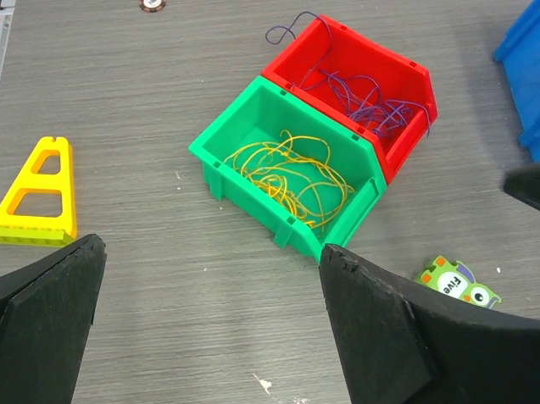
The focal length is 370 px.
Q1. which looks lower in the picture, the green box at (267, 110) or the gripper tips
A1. The gripper tips

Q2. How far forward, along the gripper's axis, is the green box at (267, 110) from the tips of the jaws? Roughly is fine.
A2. 11 inches

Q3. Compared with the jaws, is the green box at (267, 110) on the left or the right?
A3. Right

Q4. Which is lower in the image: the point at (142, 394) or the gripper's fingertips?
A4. The point at (142, 394)

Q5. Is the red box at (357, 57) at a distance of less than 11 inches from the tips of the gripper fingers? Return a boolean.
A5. False

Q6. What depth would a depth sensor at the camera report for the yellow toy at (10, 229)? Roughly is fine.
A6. 15 inches

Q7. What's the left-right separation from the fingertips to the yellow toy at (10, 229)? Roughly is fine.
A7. 9 inches left

